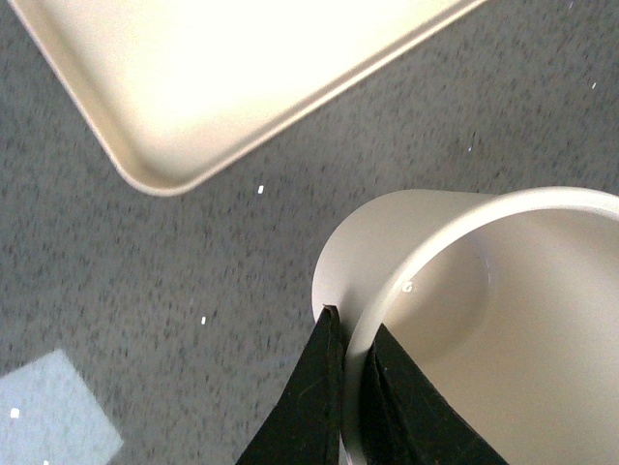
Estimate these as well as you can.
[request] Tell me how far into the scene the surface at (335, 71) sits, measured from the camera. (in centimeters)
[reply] ~23.8 centimeters
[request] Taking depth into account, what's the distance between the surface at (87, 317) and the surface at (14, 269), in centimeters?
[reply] ~5.3 centimeters
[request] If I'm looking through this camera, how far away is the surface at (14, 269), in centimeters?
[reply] ~22.9 centimeters
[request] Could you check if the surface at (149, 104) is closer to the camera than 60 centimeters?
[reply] Yes
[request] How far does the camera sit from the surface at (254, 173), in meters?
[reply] ~0.236 meters
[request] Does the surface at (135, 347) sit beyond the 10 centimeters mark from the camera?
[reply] Yes
